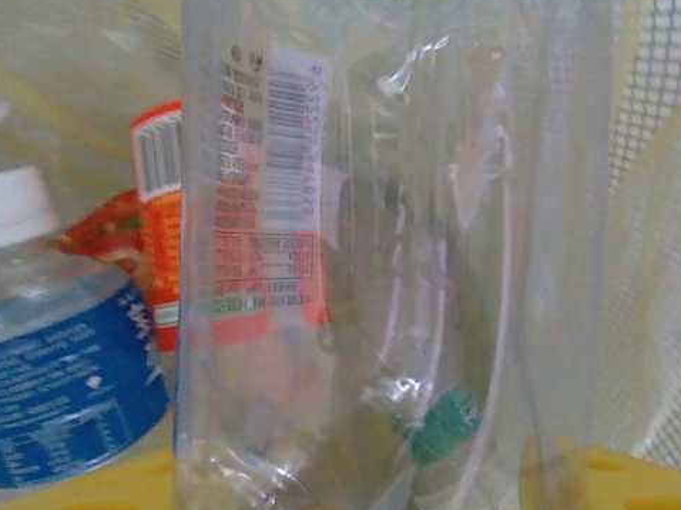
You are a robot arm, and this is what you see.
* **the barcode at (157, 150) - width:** 13 millimeters
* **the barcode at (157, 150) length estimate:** 23 millimeters
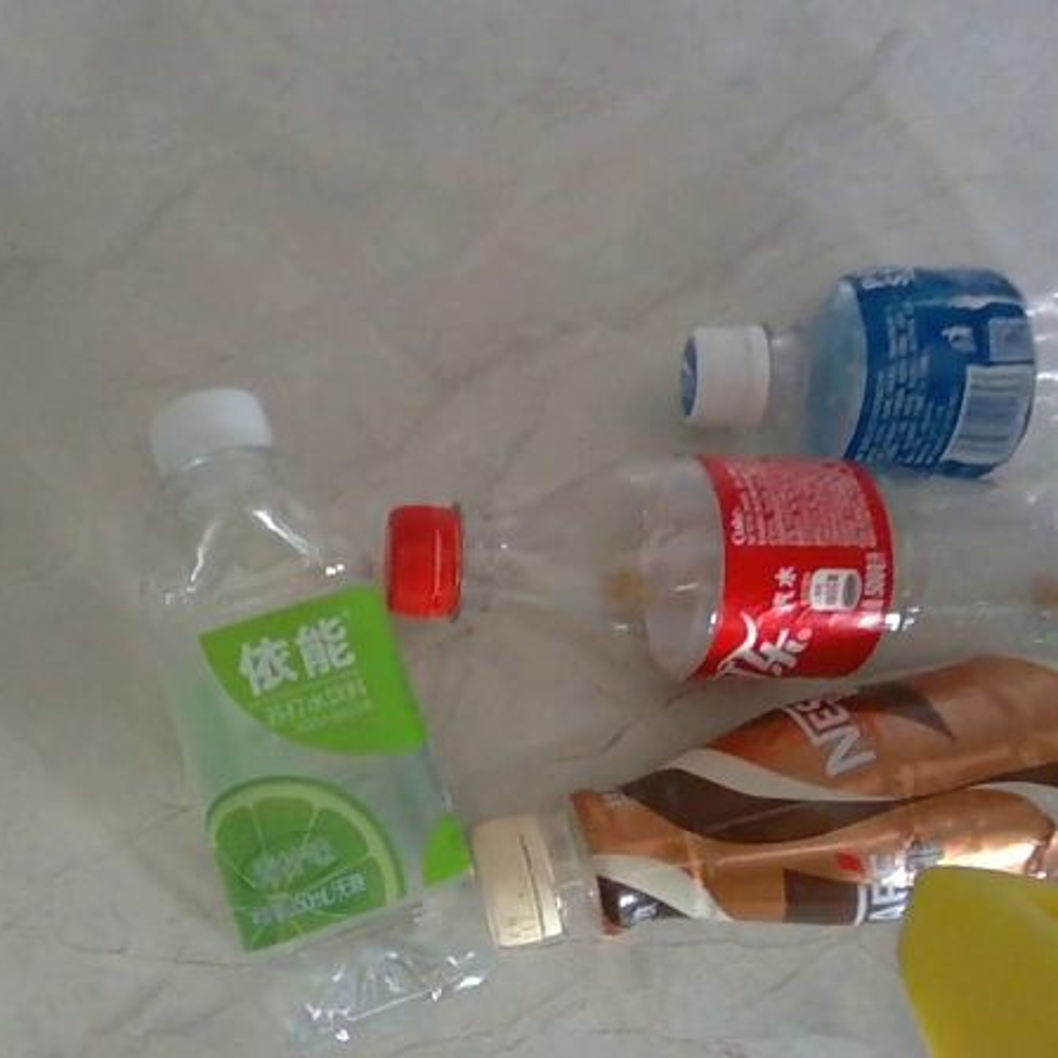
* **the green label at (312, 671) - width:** 38 millimeters
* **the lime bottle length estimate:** 173 millimeters
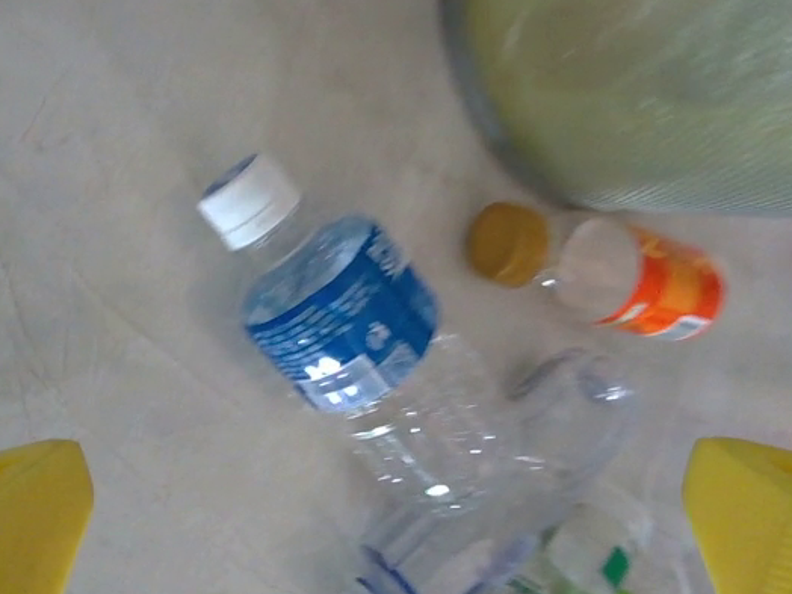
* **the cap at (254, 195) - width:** 31 millimeters
